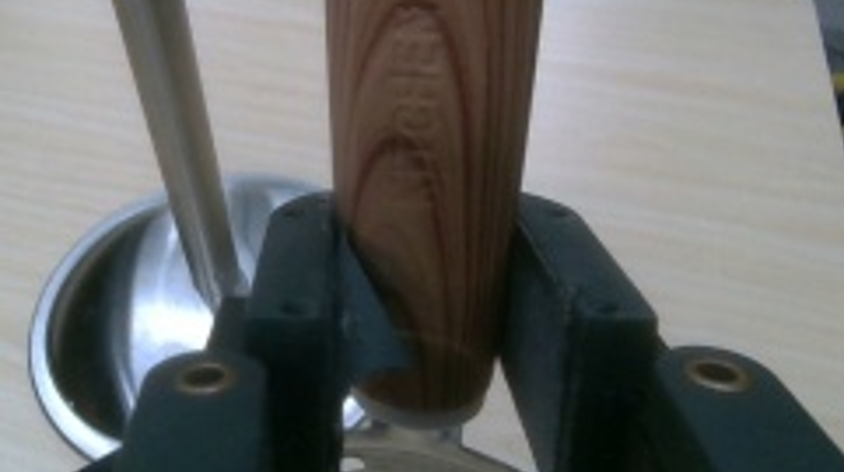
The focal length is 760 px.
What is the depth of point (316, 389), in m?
0.076
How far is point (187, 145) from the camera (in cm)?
23.3
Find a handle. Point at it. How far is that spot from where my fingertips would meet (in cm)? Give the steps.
Where the fingertips would meet: at (408, 246), depth: about 11.2 cm
Handle: at (443, 82), depth: about 8.3 cm
Forward = object depth - fingertip depth = 8.3 - 11.2 = -2.9 cm
Right of the fingertips: about 0.1 cm
Down from the fingertips: about -2.0 cm
Distance = sqrt(forward^2 + right^2 + down^2) = sqrt((-2.9)^2 + 0.1^2 + (-2.0)^2) = 3.5 cm
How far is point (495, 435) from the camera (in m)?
0.262
